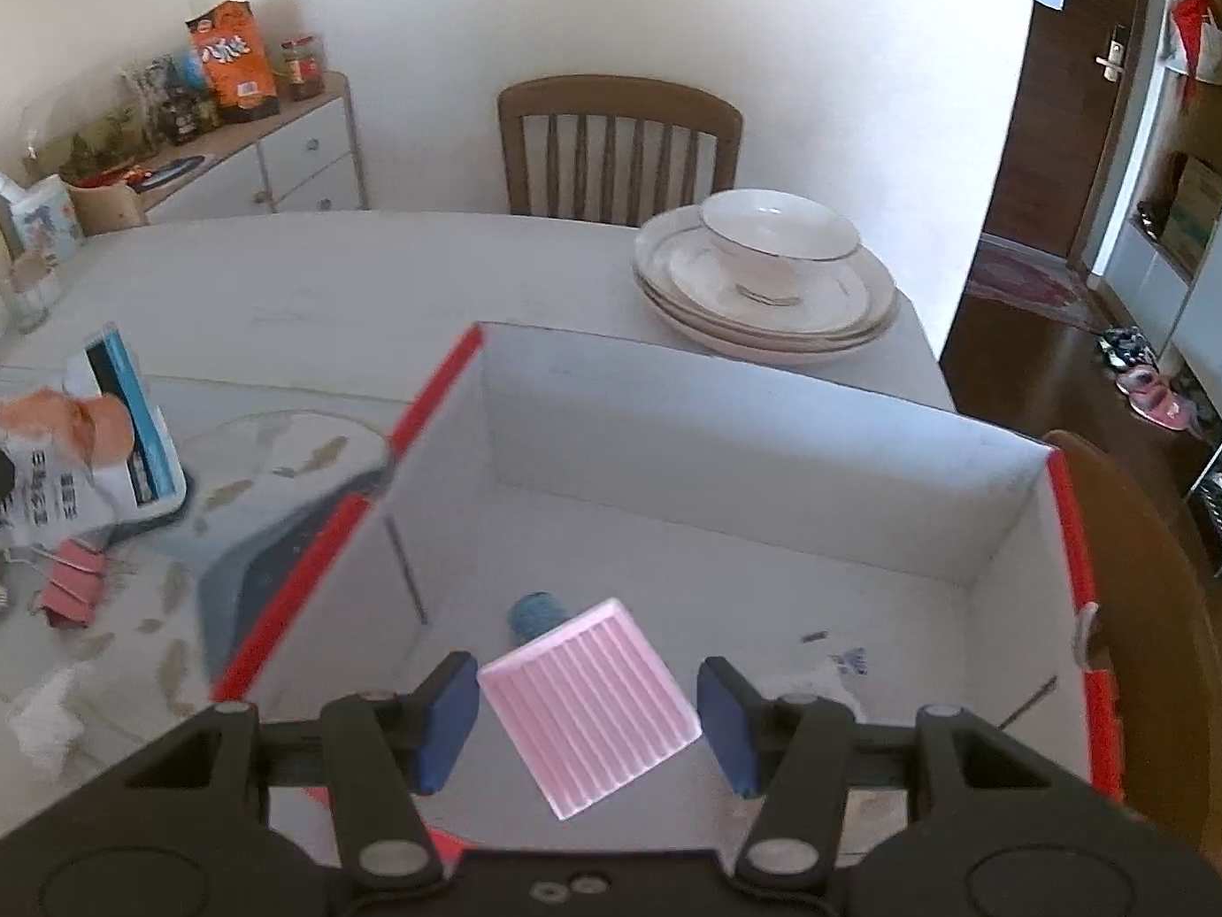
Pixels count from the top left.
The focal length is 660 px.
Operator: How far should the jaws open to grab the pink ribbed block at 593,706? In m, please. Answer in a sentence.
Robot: The real width of the pink ribbed block at 593,706 is roughly 0.041 m.
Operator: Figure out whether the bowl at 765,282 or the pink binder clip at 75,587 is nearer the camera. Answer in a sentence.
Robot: Of the bowl at 765,282 and the pink binder clip at 75,587, the one nearer the lens is the pink binder clip.
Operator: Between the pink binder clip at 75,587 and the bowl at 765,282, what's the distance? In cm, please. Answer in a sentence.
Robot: The actual distance between the pink binder clip at 75,587 and the bowl at 765,282 is close to 49.3 cm.
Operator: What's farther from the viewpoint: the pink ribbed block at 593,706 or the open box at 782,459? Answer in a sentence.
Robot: As for the pink ribbed block at 593,706 and the open box at 782,459, the farther away is the open box.
